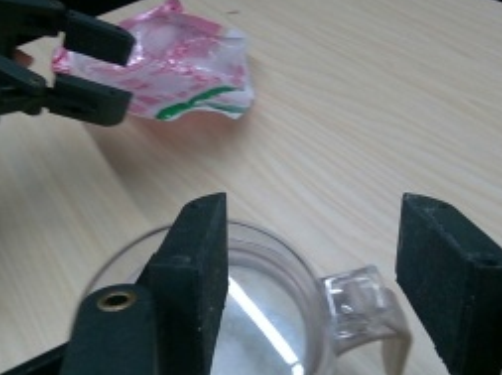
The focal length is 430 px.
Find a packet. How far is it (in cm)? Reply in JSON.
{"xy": [173, 60], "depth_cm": 33.9}
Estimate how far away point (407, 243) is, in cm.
9.7
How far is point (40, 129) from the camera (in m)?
0.358
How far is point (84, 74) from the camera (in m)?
0.337
